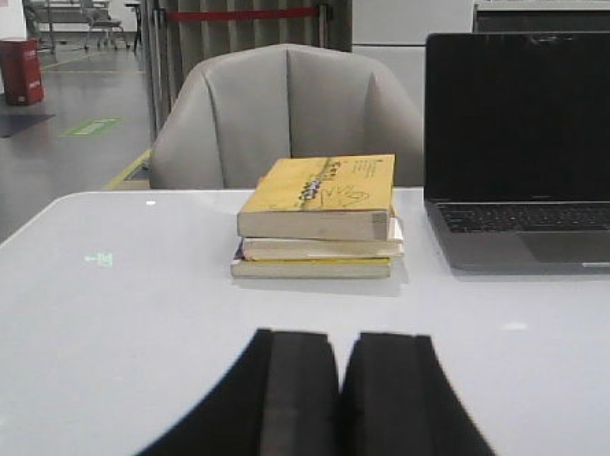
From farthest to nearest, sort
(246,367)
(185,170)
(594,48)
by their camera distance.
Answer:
(185,170) → (594,48) → (246,367)

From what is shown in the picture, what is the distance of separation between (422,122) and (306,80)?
22.5 cm

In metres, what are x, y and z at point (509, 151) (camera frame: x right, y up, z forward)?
(0.250, 0.094, 0.813)

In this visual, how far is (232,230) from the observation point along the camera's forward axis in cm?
77.1

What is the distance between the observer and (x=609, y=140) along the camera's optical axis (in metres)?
0.81

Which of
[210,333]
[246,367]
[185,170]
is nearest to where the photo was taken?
[246,367]

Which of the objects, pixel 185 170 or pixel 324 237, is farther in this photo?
pixel 185 170

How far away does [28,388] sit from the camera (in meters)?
0.48

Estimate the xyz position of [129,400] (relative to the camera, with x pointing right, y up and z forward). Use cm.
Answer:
(-11.8, -11.7, 46.4)

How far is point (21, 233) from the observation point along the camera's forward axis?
770 mm

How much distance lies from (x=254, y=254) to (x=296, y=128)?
0.59 metres

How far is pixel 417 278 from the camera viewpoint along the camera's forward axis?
63.5cm

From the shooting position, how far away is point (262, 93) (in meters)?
1.17

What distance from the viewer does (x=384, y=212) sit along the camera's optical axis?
61.9cm

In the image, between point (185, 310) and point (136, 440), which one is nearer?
point (136, 440)

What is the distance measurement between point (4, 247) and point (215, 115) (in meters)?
0.48

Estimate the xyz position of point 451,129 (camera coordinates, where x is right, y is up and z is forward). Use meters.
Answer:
(0.178, 0.120, 0.808)

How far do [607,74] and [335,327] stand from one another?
496mm

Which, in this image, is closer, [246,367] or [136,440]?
[246,367]

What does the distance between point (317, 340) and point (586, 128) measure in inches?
30.87

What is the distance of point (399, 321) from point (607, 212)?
1.175 ft

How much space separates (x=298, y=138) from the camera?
119.8 cm

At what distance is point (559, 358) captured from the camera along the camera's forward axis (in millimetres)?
494
